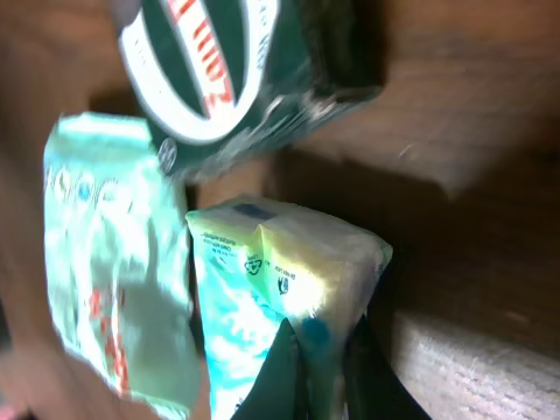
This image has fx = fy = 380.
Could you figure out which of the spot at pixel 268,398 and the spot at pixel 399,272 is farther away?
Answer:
The spot at pixel 399,272 is the farther one.
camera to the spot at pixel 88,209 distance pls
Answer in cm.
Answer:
About 13.9 cm.
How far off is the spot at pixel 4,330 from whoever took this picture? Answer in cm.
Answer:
Somewhere near 41.6 cm.
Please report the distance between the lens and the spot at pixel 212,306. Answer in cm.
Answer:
Approximately 10.8 cm.
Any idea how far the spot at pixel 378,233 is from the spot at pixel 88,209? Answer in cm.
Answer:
I get 10.2 cm.
